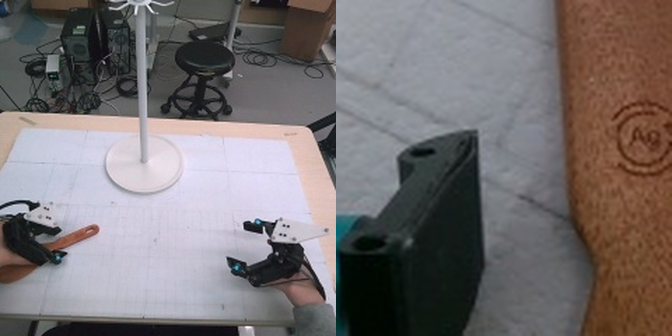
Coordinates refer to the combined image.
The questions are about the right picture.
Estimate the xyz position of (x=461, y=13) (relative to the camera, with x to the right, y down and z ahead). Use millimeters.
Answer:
(-7, -27, 117)

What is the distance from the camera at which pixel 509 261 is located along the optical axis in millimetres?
108

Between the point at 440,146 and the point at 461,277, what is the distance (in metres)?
0.017

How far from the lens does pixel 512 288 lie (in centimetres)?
10.8

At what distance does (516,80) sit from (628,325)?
45 mm

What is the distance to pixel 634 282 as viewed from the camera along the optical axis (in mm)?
97

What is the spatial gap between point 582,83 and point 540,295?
0.114 feet

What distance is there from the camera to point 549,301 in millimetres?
106

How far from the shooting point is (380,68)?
0.118 metres

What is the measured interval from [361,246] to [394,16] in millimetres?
61

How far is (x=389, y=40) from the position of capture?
0.388 ft

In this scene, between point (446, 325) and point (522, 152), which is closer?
point (446, 325)

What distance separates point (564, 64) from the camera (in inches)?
4.13

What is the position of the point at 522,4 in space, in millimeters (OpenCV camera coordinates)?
(3, -29, 116)

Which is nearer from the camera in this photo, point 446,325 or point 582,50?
point 446,325

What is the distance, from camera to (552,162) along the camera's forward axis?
11.0 cm

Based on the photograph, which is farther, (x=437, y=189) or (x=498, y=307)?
(x=498, y=307)
